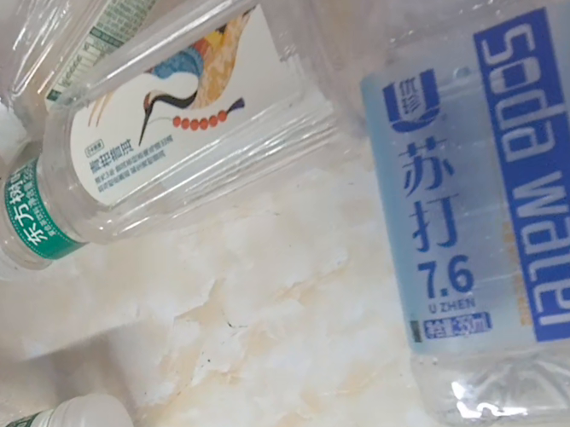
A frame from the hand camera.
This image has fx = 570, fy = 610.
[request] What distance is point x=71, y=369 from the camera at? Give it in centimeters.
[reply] ~25.8 centimeters
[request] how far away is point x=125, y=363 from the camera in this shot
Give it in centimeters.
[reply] ~25.1 centimeters
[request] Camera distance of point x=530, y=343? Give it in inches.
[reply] ~6.3 inches
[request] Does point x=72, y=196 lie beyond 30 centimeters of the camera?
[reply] no
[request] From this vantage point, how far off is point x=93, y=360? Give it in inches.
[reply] ~10.0 inches
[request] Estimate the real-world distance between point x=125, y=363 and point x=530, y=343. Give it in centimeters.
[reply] ~16.6 centimeters
